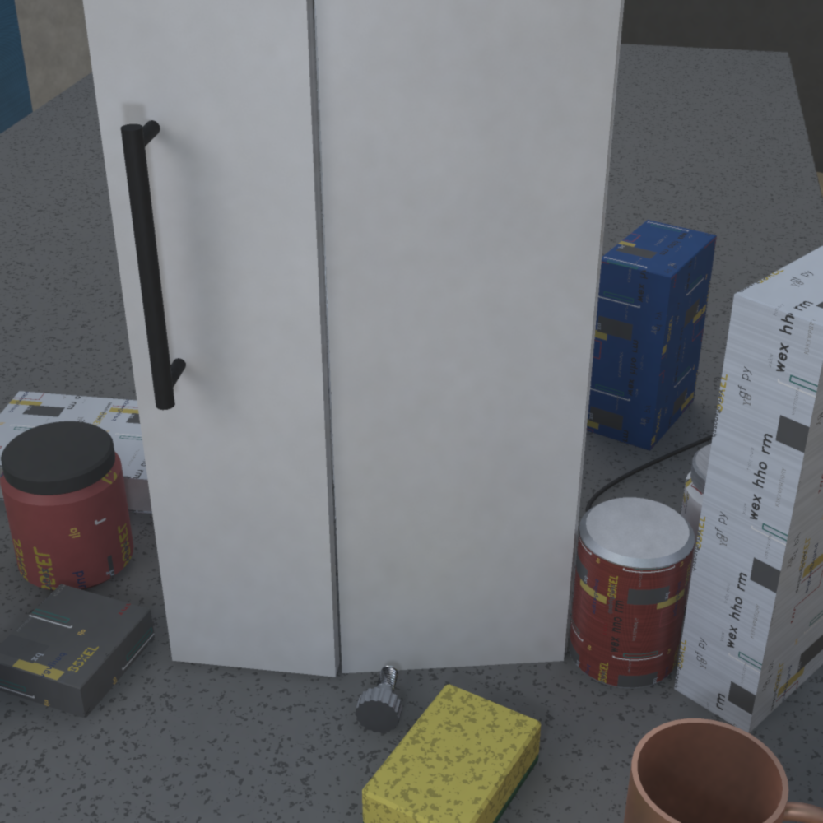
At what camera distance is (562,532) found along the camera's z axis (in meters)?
0.786

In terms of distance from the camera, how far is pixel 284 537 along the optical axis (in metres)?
0.770

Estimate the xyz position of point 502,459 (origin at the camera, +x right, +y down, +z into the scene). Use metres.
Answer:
(0.056, 0.030, 0.753)

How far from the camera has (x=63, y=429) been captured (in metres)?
0.908

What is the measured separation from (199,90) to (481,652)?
418 mm

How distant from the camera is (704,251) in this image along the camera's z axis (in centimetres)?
103.6

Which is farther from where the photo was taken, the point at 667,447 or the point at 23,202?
the point at 23,202

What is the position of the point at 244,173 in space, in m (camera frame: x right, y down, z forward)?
(-0.088, -0.126, 0.647)

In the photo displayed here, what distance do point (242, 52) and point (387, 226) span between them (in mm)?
119

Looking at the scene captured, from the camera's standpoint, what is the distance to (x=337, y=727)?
2.598ft

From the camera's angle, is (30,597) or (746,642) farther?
(30,597)

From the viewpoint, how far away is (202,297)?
2.261ft

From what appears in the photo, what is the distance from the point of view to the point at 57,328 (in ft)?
4.151

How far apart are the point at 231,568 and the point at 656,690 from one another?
29.4 cm

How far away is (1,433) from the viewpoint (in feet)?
3.382

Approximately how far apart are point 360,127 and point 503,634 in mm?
365

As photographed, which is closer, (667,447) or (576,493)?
(576,493)
